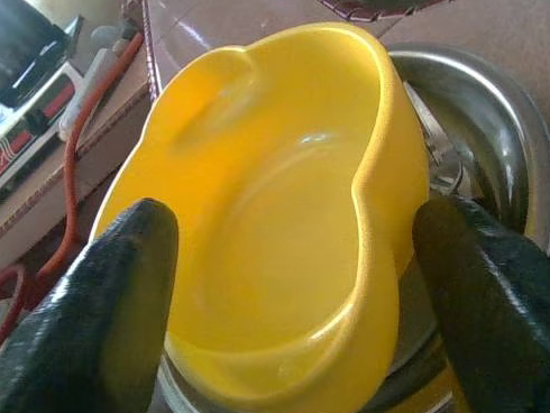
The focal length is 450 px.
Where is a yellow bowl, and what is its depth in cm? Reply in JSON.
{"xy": [281, 208], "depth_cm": 16.7}
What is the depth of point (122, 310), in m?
0.07
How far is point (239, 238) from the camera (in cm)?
17.1
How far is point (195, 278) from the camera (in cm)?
16.2
